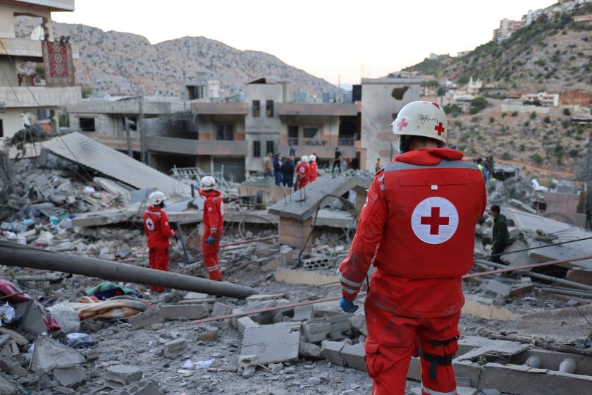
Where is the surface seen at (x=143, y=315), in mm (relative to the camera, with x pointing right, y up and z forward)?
(-1652, -1278, 6074)

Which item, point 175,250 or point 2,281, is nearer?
point 2,281

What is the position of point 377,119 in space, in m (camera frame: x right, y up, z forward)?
(5.48, 5.24, 37.78)

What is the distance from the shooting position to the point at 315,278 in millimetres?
7996

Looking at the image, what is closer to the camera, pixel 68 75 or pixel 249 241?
pixel 249 241

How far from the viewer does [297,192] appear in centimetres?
966

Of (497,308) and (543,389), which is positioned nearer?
(543,389)

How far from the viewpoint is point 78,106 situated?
3962 cm

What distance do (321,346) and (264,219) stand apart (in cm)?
883

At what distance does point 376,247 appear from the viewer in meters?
3.15

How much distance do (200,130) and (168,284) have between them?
111ft

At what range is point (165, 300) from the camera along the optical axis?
7.70 m

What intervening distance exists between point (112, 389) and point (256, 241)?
747 cm

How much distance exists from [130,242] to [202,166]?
2572 cm

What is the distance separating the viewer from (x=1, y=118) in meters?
25.7

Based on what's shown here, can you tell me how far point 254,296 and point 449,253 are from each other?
13.1ft

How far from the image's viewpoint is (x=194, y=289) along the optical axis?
644 cm

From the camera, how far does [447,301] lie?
3141 millimetres

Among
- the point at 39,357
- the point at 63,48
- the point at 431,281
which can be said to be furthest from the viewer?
the point at 63,48

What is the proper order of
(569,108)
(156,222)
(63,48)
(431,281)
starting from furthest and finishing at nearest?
(569,108), (63,48), (156,222), (431,281)

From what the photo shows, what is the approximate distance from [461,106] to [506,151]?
12.0m

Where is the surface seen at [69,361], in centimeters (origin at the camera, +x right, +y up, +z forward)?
(-191, -138, 473)

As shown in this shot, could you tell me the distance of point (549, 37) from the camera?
228 ft
